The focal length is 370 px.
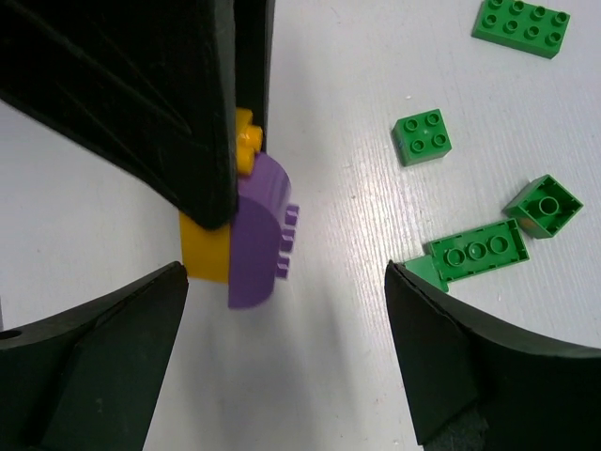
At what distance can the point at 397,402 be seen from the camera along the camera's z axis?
0.869 feet

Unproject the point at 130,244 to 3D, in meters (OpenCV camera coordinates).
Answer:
(-0.134, 0.011, 0.289)

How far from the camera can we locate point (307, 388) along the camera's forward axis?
0.270 meters

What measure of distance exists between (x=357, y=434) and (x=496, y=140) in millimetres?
243

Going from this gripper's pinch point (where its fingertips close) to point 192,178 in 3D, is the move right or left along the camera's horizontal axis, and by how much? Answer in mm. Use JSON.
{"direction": "left", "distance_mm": 27}

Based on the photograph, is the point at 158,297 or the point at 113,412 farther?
the point at 158,297

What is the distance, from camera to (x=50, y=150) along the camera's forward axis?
0.302 metres

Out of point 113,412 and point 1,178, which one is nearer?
point 113,412

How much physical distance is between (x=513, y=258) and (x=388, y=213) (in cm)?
9.4

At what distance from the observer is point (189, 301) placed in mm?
282

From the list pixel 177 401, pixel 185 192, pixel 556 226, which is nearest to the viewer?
pixel 185 192

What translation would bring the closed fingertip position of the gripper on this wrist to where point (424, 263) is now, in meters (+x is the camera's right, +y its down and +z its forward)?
(0.089, 0.005, 0.094)

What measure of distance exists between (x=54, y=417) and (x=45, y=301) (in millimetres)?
269

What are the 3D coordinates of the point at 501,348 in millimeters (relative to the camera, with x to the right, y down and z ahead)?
(38, 22, 68)

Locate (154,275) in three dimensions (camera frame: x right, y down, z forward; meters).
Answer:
(-0.050, 0.015, 0.125)

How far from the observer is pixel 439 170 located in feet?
0.917

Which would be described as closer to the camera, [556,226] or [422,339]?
[422,339]

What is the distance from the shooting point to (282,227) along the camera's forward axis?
0.442ft

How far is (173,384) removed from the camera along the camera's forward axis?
276mm

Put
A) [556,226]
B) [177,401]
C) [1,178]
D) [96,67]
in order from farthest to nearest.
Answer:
[1,178] → [177,401] → [556,226] → [96,67]

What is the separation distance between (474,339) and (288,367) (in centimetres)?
21.5

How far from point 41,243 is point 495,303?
35.6cm

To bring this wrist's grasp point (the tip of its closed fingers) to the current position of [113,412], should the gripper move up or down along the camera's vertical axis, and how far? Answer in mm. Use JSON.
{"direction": "down", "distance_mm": 30}

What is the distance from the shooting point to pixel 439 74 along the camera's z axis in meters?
0.287

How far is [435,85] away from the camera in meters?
0.286

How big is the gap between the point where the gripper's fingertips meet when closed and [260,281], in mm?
11

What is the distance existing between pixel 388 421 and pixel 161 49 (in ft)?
0.889
